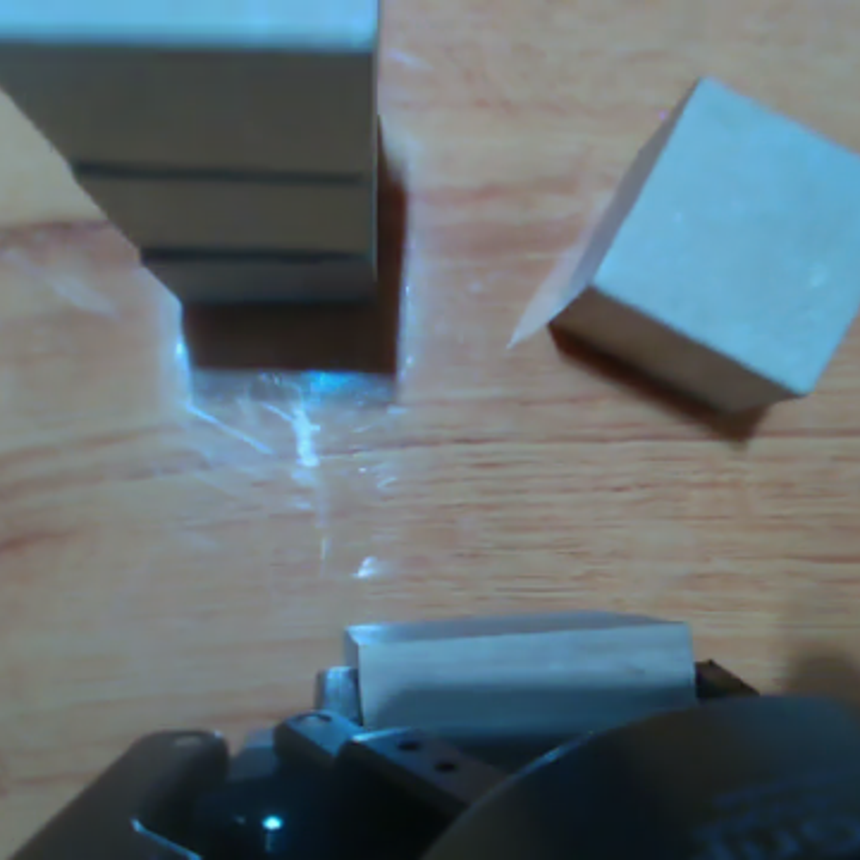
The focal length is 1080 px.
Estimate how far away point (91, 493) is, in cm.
32.5
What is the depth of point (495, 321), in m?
0.324
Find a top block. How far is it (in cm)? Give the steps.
Pixel: (206, 84)
Edges: (3, 88), (373, 88)
Size in the image = 373 - 3 = 370 px
Real size: about 5.6 cm
Depth = focal length * real size / size in the image = 1080 * 5.6 / 370 = 16.3 cm
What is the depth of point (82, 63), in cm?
15.4
